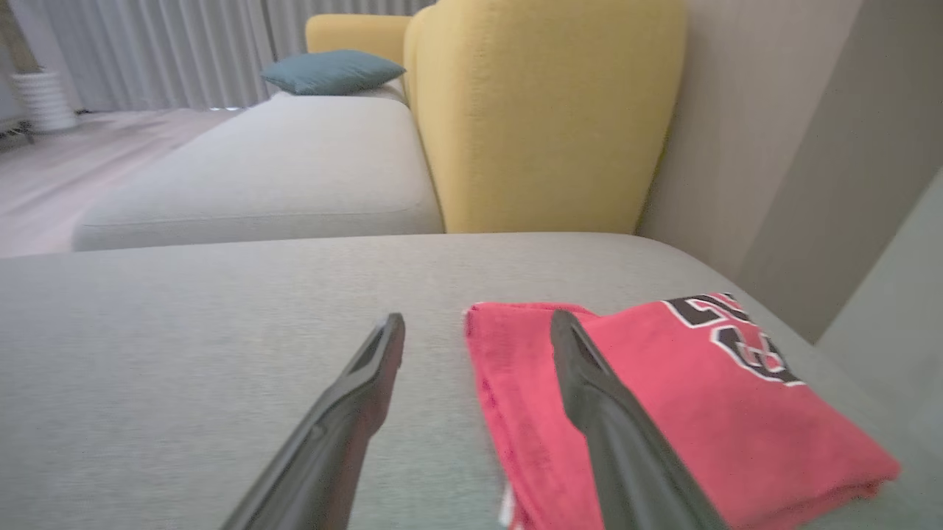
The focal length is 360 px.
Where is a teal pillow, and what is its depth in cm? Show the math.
Position in the image: (339, 72)
Edges: (266, 80), (400, 66)
Apparent span = √((400 − 266)² + (80 − 66)²) = 135 px
Physical span ≈ 55.8 cm
Distance = focal length × physical span ÷ apparent span = 360 × 55.8 ÷ 135 = 148.8 cm
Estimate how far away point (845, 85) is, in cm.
32.6
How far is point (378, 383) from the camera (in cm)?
8.4
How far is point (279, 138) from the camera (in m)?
0.763
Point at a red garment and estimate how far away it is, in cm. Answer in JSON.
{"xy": [777, 455], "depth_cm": 16.6}
